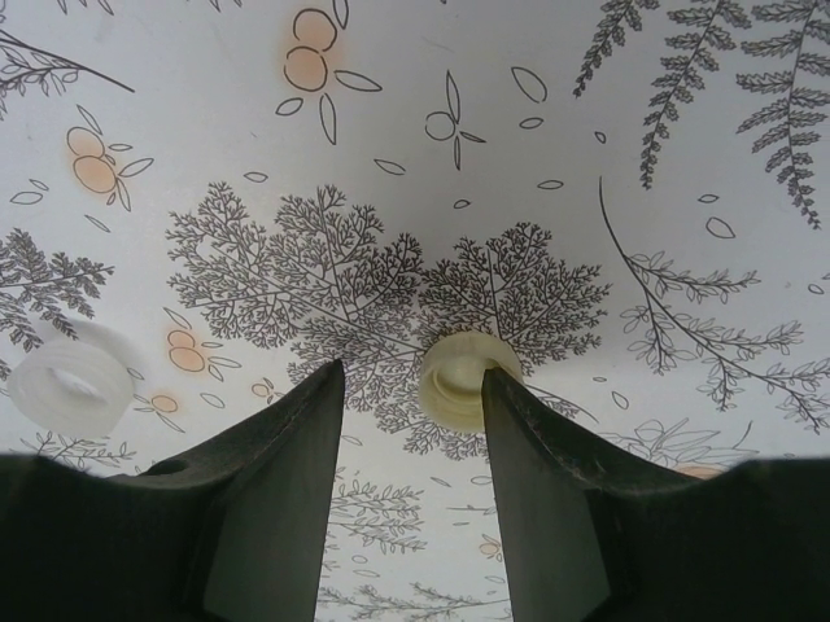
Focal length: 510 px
1. i need the depth for the pale cap at <464, 380>
Give it in inches.
6.0 inches
2. What's the minimum gripper opening that fits around the white cap at <71, 385> in inches?
1.2 inches
3. how far away is the white cap at <71, 385> from the camera in this shot
Give it in inches.
6.2 inches
